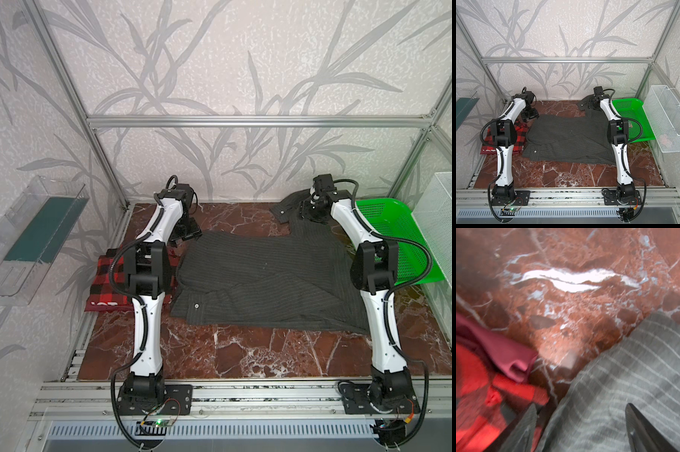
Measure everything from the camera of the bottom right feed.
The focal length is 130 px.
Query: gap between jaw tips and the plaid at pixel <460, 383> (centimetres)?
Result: 8.2
